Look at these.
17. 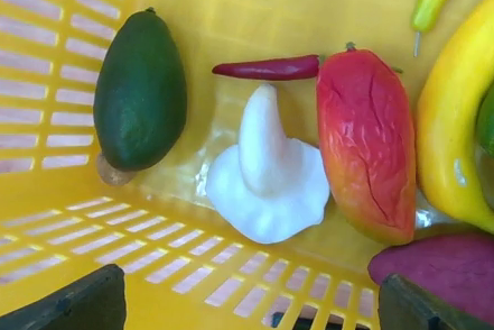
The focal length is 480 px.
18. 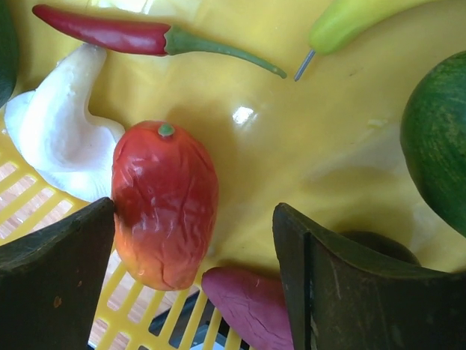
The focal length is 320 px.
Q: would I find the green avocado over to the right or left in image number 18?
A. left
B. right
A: B
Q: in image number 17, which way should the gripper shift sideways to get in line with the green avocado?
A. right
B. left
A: B
